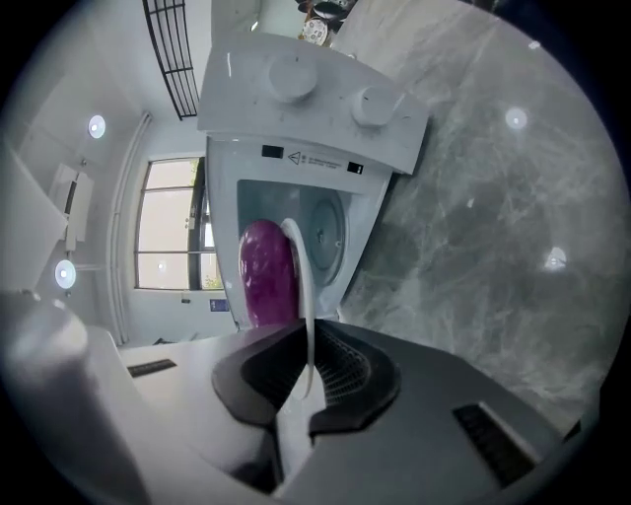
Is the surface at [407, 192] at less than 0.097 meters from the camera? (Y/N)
N
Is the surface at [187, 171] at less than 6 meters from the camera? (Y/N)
Y
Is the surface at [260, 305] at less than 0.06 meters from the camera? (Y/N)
N
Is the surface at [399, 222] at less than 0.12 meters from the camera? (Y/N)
N
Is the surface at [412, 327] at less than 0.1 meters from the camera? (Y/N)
N
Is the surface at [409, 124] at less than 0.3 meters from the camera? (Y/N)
Y
